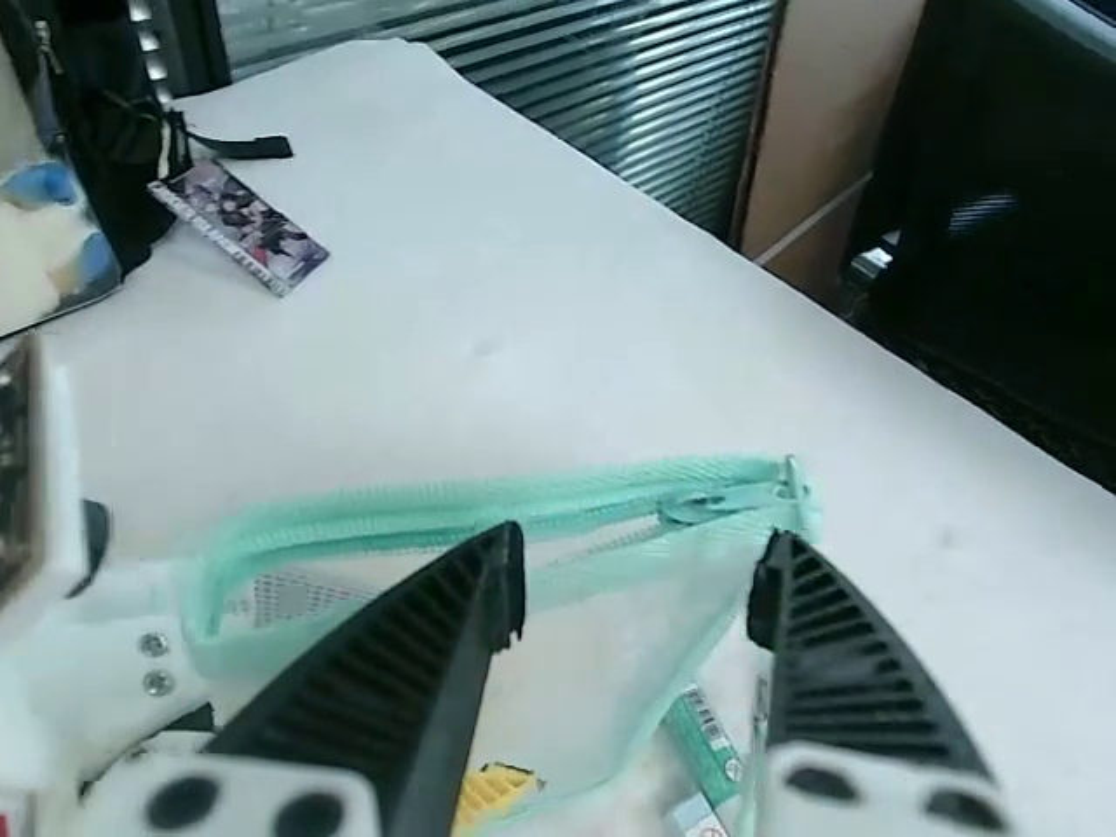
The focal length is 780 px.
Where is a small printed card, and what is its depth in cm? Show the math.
Location: (243, 229)
Edge pixels: (182, 175), (306, 276)
Size in the image = √((306 − 182)² + (276 − 175)²) = 160 px
Actual size ≈ 9.0 cm
Distance = focal length × actual size / size in the image = 780 × 9.0 / 160 = 43.9 cm
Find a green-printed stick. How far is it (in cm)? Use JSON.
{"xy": [707, 733], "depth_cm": 31.3}
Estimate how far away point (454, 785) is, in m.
0.10
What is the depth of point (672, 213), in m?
0.57
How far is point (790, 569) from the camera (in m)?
0.12
